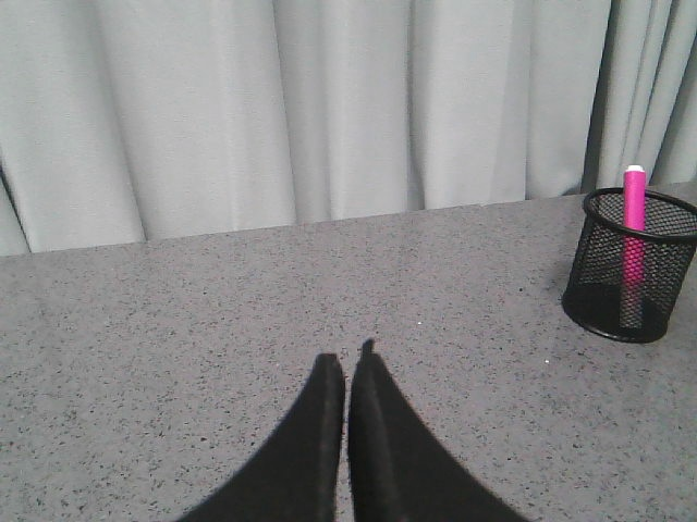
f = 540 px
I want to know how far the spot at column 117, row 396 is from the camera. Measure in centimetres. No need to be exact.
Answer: The depth is 37 centimetres.
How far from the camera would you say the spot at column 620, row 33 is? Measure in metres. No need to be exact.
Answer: About 0.60 metres.
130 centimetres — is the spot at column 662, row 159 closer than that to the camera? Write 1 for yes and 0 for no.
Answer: 1
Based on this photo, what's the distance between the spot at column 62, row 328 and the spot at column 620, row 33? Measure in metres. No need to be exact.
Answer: That's roughly 0.63 metres.
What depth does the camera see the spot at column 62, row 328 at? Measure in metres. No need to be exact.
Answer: It's about 0.43 metres away.
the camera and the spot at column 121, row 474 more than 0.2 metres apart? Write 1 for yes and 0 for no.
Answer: 1
